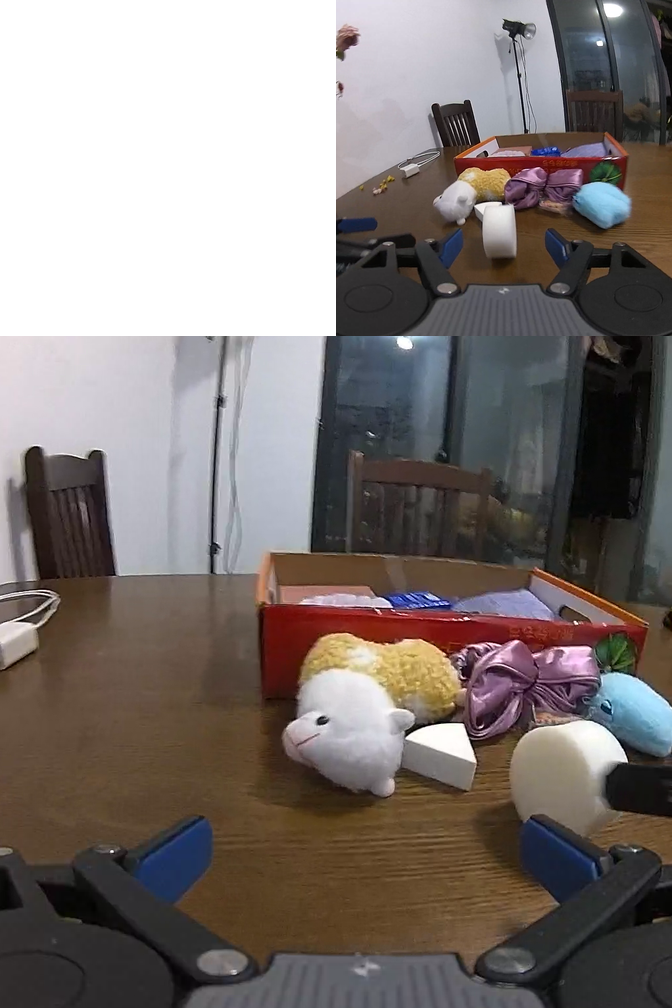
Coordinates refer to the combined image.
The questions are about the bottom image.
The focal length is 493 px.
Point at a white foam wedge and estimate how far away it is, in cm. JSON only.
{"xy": [439, 753], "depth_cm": 26.7}
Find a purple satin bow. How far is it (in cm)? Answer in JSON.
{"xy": [521, 680], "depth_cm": 31.9}
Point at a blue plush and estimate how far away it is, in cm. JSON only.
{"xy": [640, 712], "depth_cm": 31.0}
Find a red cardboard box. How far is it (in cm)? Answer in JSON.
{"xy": [282, 643], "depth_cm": 33.5}
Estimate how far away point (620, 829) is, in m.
0.240
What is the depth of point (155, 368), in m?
1.284
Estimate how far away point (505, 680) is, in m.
0.310
